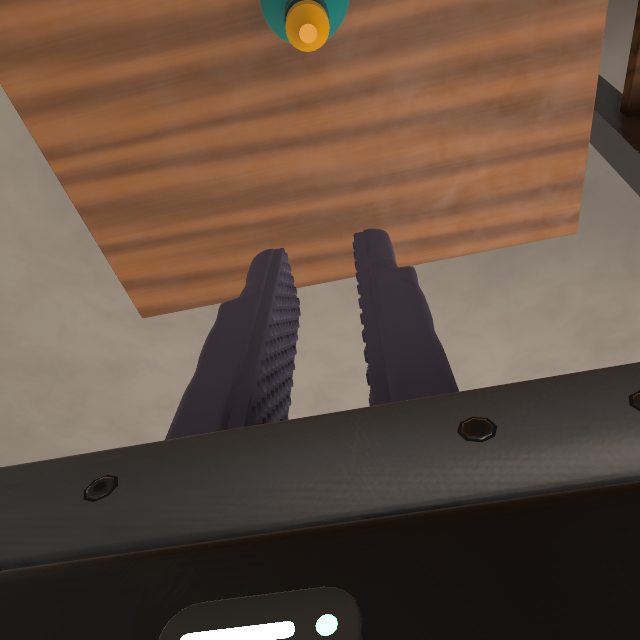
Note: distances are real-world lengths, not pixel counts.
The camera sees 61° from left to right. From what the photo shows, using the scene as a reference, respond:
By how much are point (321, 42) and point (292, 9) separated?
2.8cm

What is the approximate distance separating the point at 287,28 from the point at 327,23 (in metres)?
0.027

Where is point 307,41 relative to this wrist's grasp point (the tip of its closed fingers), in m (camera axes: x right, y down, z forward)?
(-0.010, -0.171, 0.179)

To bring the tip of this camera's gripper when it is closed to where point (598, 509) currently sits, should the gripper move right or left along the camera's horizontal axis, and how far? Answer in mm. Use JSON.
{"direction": "right", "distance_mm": 25}

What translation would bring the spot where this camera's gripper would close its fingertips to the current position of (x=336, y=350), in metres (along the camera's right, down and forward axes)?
(0.057, 0.125, 1.746)

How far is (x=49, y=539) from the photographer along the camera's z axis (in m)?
0.067

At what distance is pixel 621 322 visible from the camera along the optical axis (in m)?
1.901

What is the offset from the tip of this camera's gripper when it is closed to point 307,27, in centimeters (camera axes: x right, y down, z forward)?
(-1.0, -17.7, 17.3)

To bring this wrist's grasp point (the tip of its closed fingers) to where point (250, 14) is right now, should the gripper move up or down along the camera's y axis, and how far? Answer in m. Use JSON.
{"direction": "up", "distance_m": 0.282}

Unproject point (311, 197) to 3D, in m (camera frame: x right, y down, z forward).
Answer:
(-0.011, -0.151, 0.670)

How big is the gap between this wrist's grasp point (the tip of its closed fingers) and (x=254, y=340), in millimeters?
65

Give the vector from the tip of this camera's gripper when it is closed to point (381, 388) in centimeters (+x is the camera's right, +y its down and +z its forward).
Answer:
(0.9, 2.9, -8.6)

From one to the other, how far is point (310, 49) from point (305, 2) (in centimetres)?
2.8

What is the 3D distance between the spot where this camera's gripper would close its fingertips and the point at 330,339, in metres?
1.709

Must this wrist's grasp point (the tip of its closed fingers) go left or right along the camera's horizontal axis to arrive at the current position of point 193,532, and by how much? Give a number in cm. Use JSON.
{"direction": "left", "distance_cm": 1.7}

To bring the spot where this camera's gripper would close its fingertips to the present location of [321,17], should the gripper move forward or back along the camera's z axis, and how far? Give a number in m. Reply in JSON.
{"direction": "forward", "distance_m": 0.178}

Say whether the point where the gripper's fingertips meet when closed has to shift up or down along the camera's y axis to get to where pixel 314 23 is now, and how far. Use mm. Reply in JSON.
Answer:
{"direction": "up", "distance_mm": 180}

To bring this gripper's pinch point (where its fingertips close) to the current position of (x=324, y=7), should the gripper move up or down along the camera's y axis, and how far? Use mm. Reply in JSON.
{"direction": "up", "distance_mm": 201}

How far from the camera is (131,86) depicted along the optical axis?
57.0cm

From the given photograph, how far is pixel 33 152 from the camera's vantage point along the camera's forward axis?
138.1 cm
